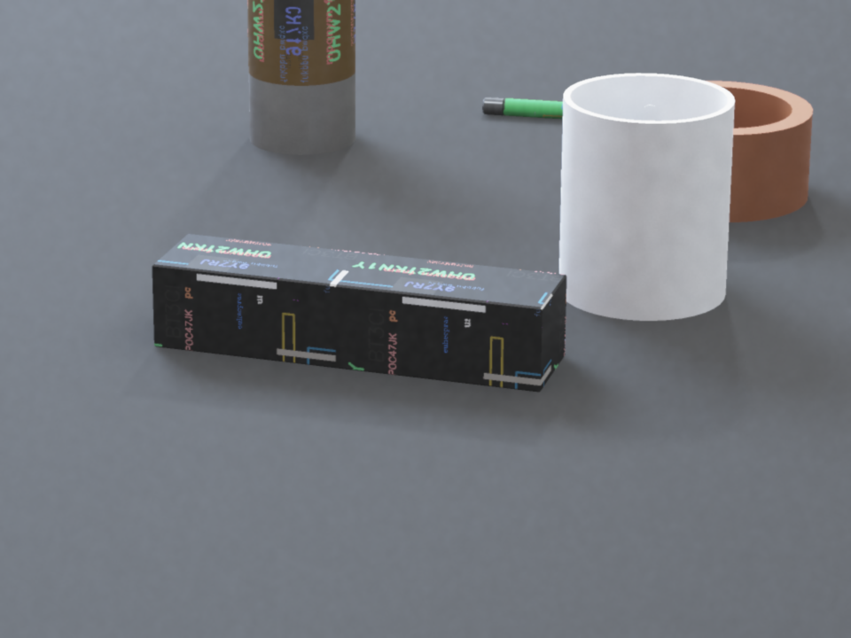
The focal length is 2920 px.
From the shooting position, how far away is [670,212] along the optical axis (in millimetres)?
1372

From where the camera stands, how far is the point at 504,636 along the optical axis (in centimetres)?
108.6

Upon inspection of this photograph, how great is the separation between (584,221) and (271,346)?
16.5 cm

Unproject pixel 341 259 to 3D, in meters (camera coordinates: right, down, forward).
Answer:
(-0.039, -0.028, 1.348)

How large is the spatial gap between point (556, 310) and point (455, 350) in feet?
0.163

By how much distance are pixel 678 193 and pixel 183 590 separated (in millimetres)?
366

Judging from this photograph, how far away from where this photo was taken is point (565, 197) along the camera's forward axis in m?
1.400

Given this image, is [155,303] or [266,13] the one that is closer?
[155,303]

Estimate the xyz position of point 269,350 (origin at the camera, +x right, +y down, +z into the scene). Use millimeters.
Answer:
(-71, 14, 1338)

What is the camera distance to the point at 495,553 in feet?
3.779

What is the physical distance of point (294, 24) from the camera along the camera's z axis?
1599 millimetres

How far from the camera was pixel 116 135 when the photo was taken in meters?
1.658

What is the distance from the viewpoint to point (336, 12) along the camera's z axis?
160.4 centimetres

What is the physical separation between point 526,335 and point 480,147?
0.358 metres

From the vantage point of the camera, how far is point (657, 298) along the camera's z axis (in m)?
1.387

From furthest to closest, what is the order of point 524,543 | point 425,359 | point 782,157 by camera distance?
point 782,157
point 425,359
point 524,543

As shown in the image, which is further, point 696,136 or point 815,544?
point 696,136

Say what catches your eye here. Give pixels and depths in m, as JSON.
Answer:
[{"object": "box", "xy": [361, 311], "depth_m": 1.317}]
